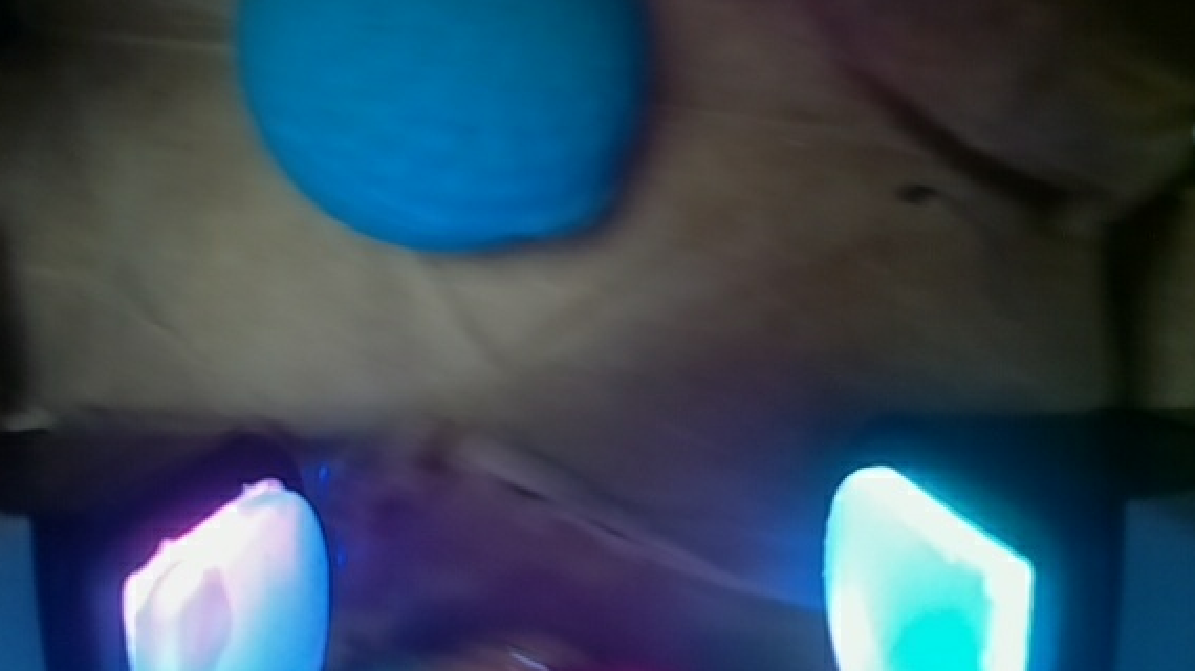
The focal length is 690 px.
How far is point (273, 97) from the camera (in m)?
0.064
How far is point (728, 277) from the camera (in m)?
0.082
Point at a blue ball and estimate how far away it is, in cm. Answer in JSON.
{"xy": [441, 42], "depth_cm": 6.0}
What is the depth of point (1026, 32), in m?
0.070
